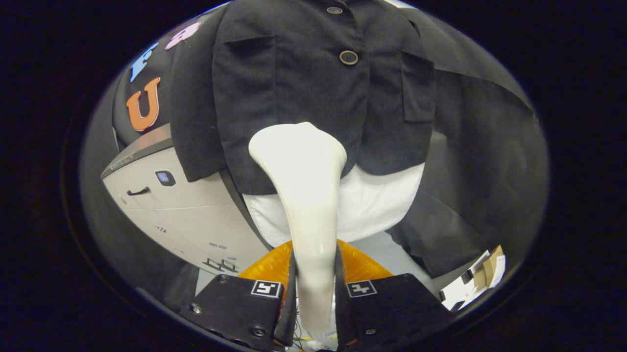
The straight-line distance between the surface at (315, 74) and the dark buttoned corduroy jacket near (303, 82) is 19 millimetres.
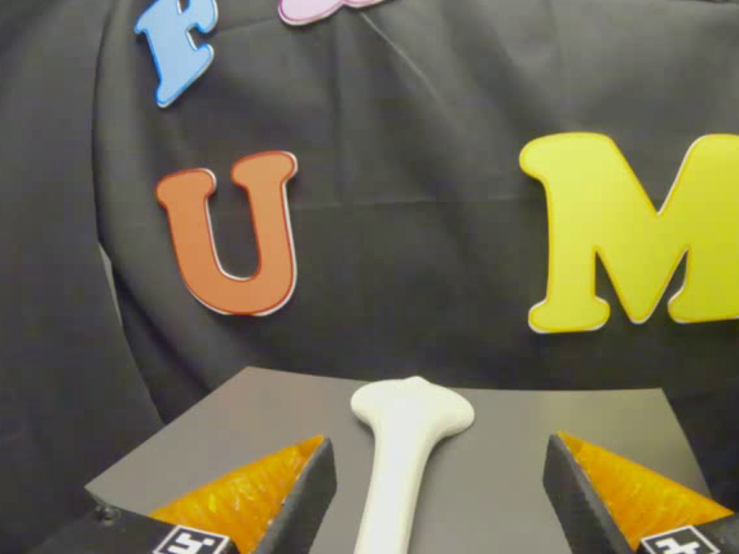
The straight-line distance between the black booth cloth near (436, 131) and the surface at (520, 250) is 223 millimetres.
